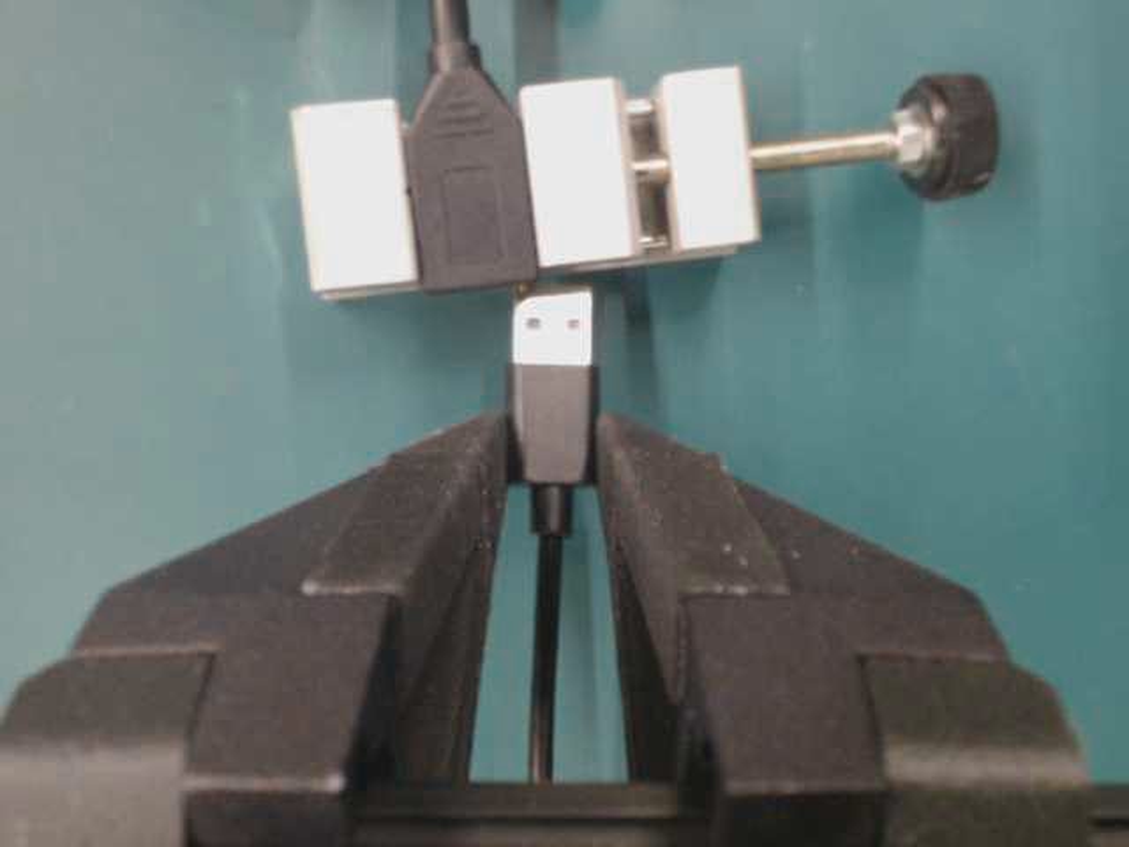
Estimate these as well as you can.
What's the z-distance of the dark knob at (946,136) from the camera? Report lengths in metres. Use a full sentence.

Measured from the camera, the dark knob at (946,136) is 0.173 metres away.

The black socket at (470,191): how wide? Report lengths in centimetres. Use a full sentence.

The real-world width of the black socket at (470,191) is close to 1.7 centimetres.

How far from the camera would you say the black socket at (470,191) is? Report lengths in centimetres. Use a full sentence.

The distance from the camera to the black socket at (470,191) is 16.4 centimetres.

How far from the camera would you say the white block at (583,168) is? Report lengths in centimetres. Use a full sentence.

Seen from the camera, the white block at (583,168) lies at a depth of 16.5 centimetres.

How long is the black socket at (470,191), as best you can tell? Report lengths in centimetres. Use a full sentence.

Measured end to end, the black socket at (470,191) is approximately 3.5 centimetres.

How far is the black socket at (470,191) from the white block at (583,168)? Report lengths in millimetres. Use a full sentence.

distance from the black socket at (470,191) to the white block at (583,168) is roughly 17 millimetres

